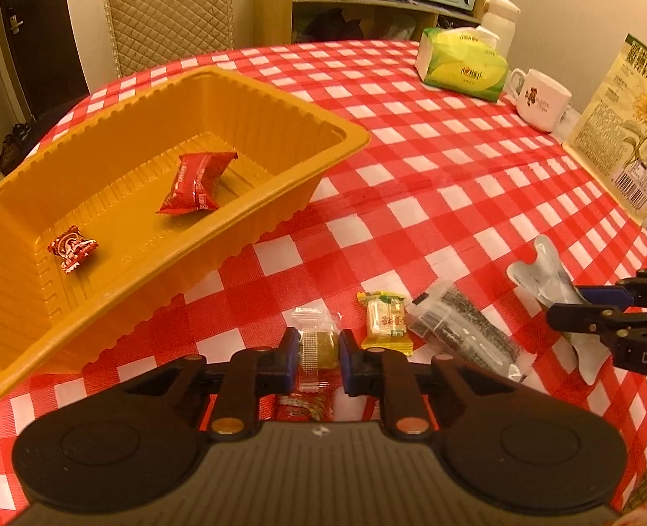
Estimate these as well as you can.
### Please determine whether the surface at (241,278) is closer to the camera than the surface at (288,54). (yes/no)
Yes

### Please determine whether the surface at (309,250) is closer to the camera than the surface at (387,127). (yes/no)
Yes

### Please determine whether the surface at (530,140) is closer to the camera than the surface at (386,219). (yes/no)
No

### Report the depth value at the surface at (278,272). I need it in mm.
206 millimeters

### For the log: distance between the surface at (278,272) and the surface at (387,127)? I need it in mm.
224 millimeters

### what is distance between the surface at (309,250) and the surface at (241,278)
I need it in mm.
51 millimeters

